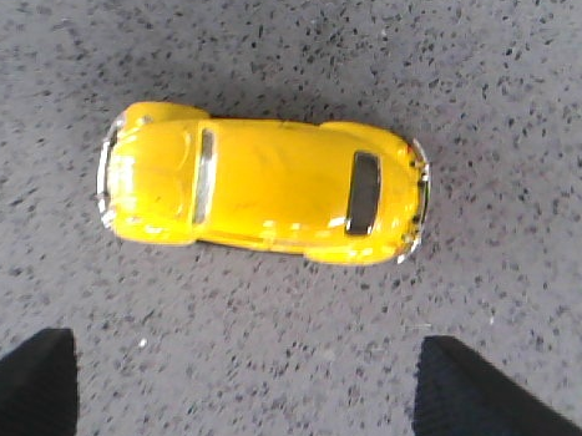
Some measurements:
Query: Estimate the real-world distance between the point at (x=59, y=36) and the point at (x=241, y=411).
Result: Around 15.3 cm.
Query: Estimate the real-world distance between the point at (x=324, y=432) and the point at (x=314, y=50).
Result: Around 13.8 cm.
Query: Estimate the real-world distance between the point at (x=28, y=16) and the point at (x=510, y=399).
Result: Around 20.9 cm.
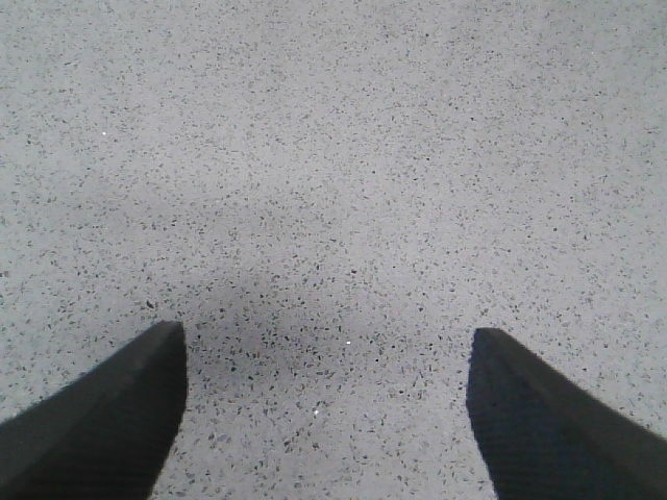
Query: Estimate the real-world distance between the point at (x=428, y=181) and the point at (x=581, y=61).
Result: Around 17.7 cm.
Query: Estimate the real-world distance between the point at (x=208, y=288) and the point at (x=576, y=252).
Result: Around 22.9 cm.
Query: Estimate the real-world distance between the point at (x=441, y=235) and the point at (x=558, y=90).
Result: Around 16.4 cm.
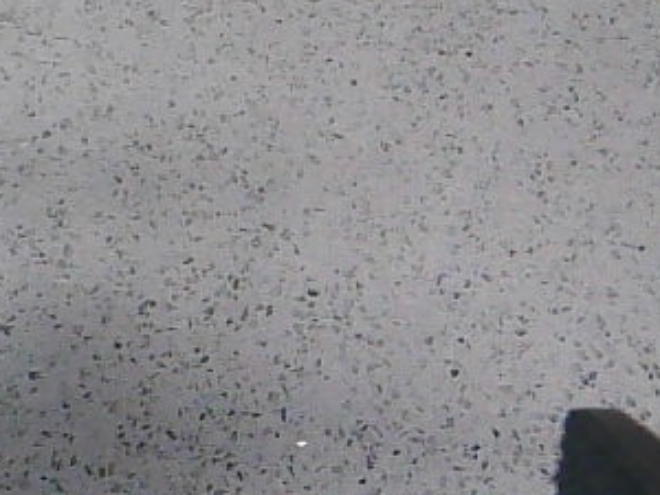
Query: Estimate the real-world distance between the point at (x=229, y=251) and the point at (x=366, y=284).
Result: Around 4.0 cm.
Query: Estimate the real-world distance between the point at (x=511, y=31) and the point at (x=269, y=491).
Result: Around 17.2 cm.
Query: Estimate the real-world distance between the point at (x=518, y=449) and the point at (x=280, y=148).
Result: Around 11.1 cm.
